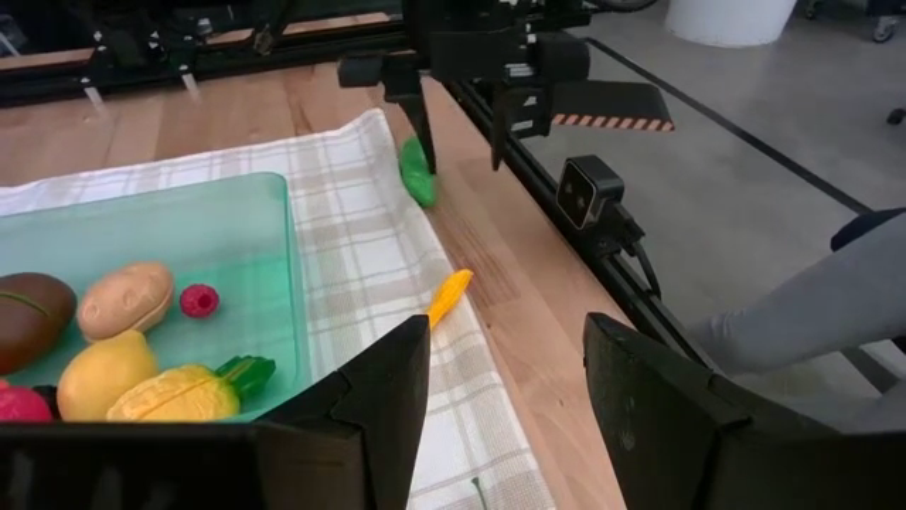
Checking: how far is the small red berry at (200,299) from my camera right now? 29.9cm.
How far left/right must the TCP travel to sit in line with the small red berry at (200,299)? 17.9cm to the left.
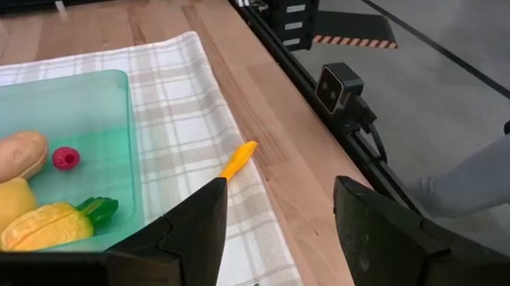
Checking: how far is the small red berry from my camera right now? 29.7cm.
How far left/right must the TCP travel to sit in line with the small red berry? 18.1cm to the left.
